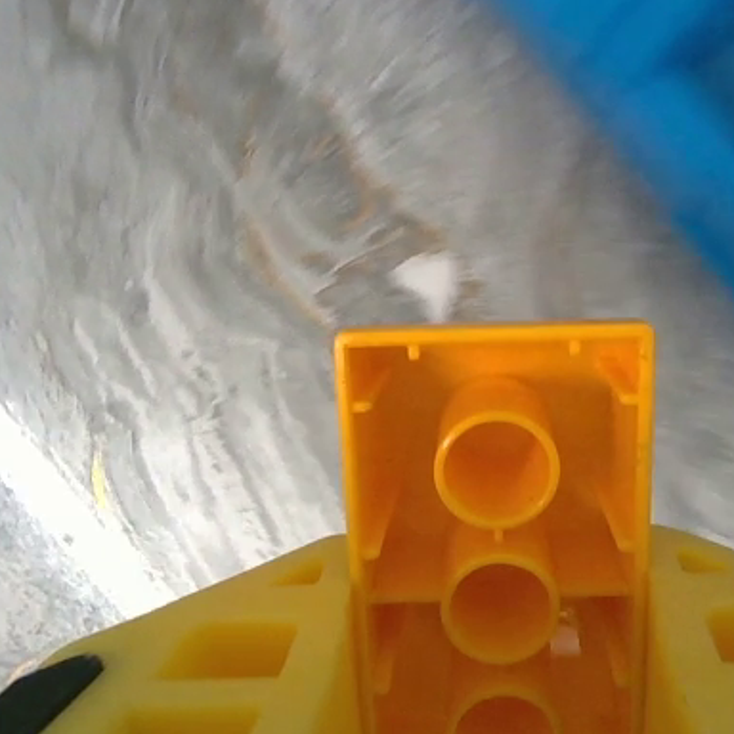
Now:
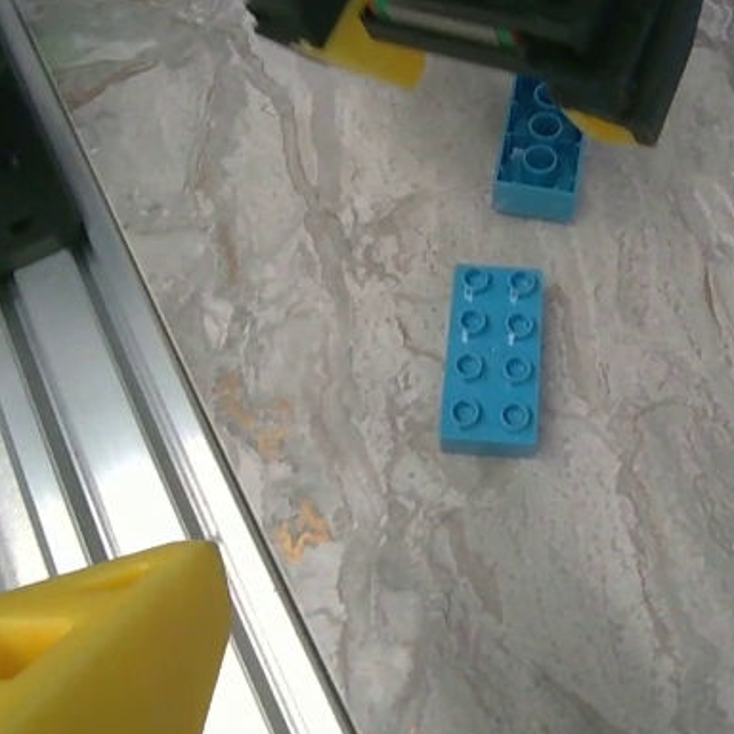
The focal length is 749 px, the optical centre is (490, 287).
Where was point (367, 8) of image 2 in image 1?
moved
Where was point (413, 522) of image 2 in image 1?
out of view
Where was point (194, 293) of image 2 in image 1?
out of view
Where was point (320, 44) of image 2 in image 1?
moved
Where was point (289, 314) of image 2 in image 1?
out of view
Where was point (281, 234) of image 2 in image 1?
out of view
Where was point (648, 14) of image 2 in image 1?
moved
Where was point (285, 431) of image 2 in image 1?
out of view
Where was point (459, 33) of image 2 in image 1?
moved
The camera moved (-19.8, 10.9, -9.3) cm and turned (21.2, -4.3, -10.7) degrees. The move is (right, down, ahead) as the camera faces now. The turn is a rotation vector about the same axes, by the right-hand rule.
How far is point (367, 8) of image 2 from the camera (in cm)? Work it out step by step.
Same point in image 1: it moved, so can't triangulate
Depth by eye ≈ 19.4 cm
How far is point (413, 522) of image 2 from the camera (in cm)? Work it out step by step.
Same point in image 1: out of view, so can't triangulate
Depth by eye ≈ 24.4 cm
